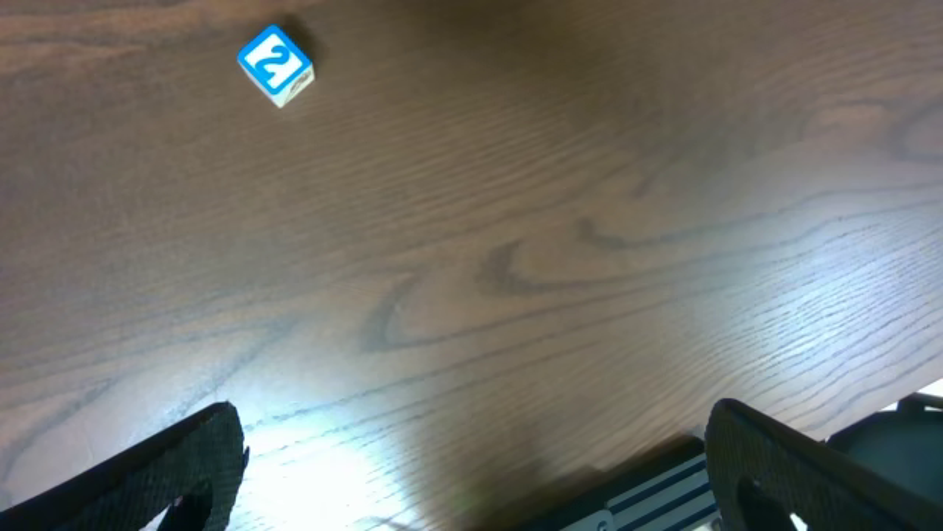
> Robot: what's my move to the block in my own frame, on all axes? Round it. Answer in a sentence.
Go 11cm to the left, 6cm up and 22cm forward.
